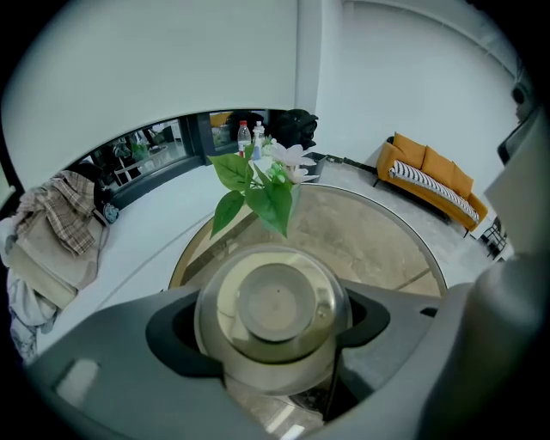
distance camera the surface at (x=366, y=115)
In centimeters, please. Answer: 132.4 centimeters
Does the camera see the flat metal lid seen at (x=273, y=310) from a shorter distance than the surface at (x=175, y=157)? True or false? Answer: true
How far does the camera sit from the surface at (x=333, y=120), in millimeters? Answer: 1523 millimeters
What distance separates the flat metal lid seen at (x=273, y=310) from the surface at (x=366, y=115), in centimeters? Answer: 236.5 centimeters
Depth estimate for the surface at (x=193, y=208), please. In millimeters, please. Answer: 457 millimeters
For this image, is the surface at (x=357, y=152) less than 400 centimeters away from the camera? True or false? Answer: true
